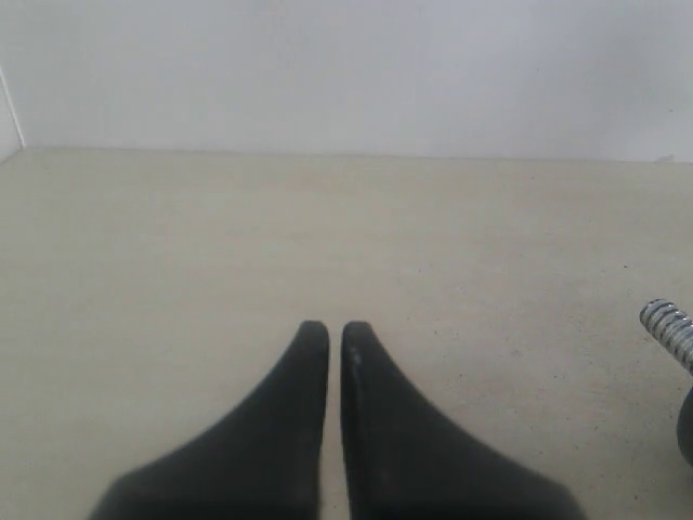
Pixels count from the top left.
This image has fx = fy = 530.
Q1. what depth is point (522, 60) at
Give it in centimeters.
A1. 58

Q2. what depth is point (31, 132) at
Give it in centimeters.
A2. 68

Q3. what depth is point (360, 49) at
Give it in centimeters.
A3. 59

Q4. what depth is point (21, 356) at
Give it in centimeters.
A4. 37

